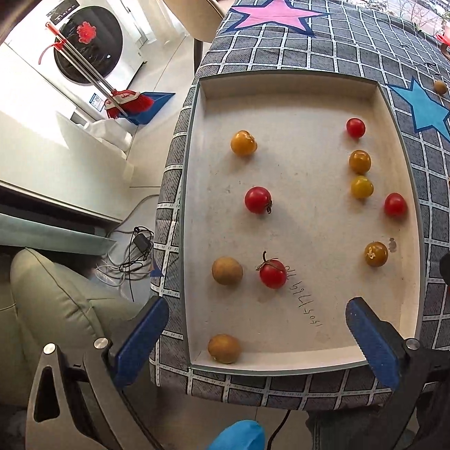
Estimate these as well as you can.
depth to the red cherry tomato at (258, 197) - 0.176 meters
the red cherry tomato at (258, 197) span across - 0.023 meters
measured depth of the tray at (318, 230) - 0.189 meters
